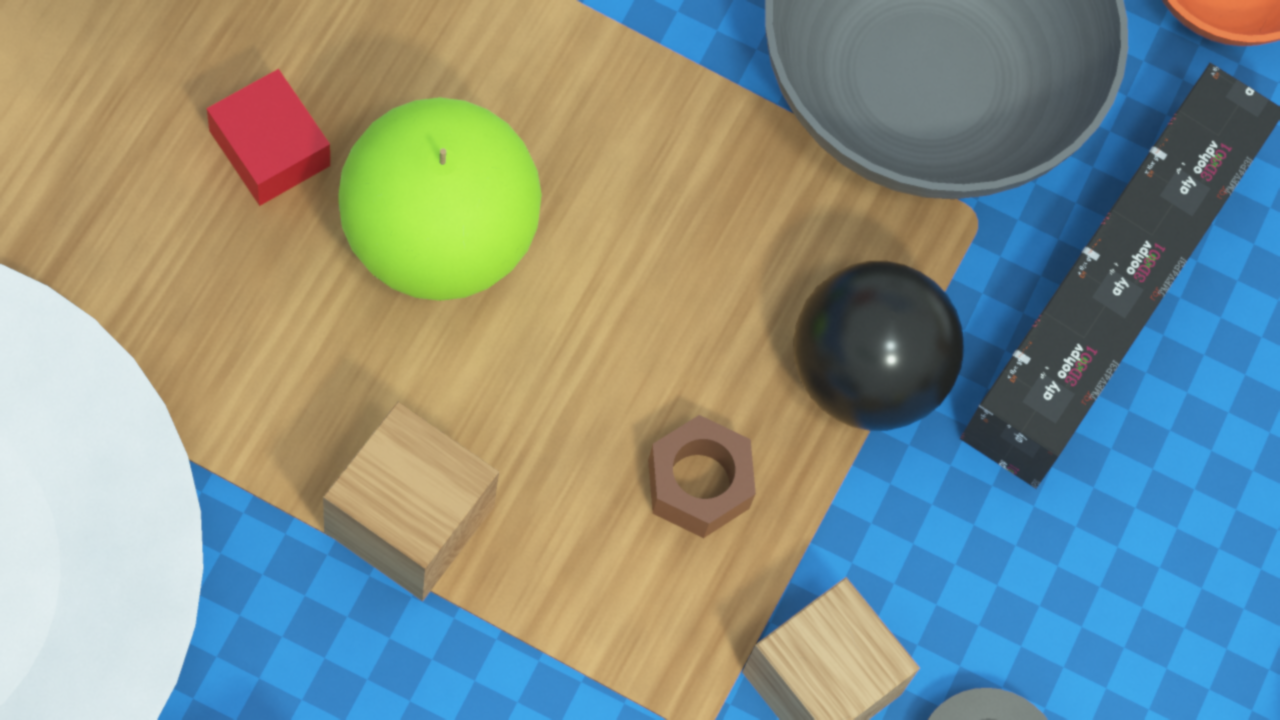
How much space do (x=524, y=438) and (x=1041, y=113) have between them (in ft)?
0.835

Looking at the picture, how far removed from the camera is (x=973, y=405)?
1228 mm

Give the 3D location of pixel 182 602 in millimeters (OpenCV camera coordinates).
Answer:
(-172, 91, 1150)

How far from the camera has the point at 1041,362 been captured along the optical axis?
1.190 metres

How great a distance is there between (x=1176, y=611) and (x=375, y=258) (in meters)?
0.344

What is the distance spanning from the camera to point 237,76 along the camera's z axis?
49.08 inches

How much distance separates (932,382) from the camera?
117.1cm

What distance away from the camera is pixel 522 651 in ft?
3.862

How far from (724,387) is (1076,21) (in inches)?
8.40

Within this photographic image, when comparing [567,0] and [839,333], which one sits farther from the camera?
[567,0]

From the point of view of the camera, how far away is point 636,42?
1.268 m

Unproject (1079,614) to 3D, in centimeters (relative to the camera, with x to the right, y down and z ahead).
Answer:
(17.3, 10.0, 120.2)

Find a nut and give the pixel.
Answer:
(713, 447)

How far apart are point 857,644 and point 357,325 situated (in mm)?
239

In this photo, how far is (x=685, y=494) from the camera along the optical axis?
1.181 meters

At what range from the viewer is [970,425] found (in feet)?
3.950

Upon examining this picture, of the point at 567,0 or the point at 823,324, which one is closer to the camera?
the point at 823,324

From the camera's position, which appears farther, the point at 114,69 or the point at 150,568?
the point at 114,69
